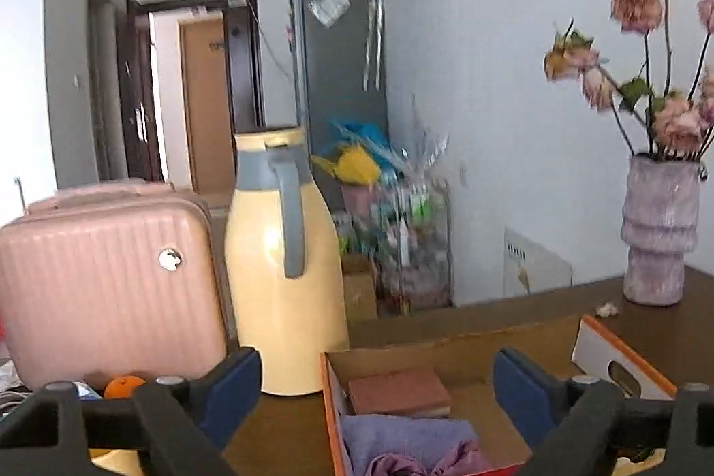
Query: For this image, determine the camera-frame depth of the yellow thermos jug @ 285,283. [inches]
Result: Approximately 21.9 inches.
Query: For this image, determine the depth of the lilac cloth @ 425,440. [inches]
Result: Approximately 17.9 inches.
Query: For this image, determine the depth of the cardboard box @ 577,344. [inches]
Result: Approximately 23.9 inches.
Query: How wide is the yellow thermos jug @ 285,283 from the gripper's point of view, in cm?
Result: Close to 13.3 centimeters.
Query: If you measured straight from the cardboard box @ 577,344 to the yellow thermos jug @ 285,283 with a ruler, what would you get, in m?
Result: Around 0.372 meters.
